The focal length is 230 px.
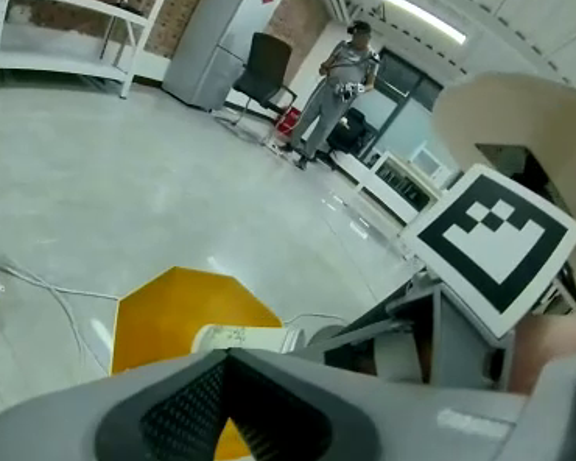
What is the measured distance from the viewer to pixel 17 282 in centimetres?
27.3

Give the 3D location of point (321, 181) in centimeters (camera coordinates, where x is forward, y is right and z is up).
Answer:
(283.0, 40.1, 57.3)

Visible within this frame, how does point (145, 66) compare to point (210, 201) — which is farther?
point (145, 66)

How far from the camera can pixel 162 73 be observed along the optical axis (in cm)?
201.0

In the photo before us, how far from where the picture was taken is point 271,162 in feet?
6.96

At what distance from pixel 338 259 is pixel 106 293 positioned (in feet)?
3.88

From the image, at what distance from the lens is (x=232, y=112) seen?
3.08 m

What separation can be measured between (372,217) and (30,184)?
130.99 inches

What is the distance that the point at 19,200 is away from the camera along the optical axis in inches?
14.71

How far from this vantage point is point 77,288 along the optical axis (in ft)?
1.21

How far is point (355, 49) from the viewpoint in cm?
214.1

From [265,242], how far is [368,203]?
3151 millimetres

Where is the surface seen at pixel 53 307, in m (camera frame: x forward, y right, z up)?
(0.307, -0.458, -0.159)

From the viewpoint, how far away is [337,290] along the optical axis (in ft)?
3.61

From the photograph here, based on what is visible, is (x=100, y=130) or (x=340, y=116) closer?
(x=100, y=130)

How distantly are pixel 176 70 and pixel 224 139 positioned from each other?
3.502 ft

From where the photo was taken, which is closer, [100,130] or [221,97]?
[100,130]
